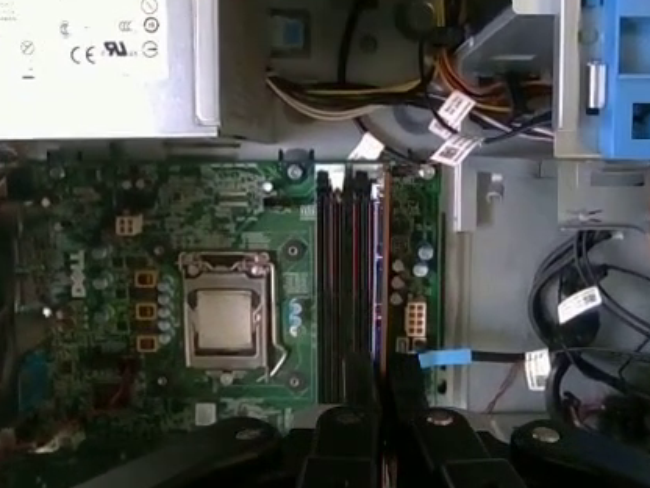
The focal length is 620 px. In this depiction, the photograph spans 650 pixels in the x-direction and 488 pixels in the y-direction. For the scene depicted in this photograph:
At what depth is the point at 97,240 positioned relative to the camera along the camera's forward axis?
0.35 m

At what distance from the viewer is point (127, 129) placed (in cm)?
19.6

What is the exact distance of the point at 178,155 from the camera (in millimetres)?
344

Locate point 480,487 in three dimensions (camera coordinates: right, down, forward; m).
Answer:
(0.023, 0.036, 0.093)

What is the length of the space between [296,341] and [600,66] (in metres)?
0.23

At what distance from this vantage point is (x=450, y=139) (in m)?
0.32

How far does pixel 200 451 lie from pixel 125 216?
0.846 ft

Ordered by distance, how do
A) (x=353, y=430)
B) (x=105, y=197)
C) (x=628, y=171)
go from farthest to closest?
(x=105, y=197) > (x=628, y=171) > (x=353, y=430)

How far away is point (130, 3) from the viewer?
190 mm

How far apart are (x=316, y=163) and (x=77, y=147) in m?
0.14

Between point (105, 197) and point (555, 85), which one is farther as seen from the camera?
point (105, 197)

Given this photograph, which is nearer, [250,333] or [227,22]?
[227,22]

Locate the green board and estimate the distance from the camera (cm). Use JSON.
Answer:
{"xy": [97, 282], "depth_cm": 34.2}

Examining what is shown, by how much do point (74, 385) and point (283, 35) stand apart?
0.23 meters

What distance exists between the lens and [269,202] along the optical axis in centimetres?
33.5

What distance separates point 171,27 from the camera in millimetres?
191

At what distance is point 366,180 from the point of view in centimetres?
32.1

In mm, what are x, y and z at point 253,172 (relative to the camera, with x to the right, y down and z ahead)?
(-39, -39, 340)
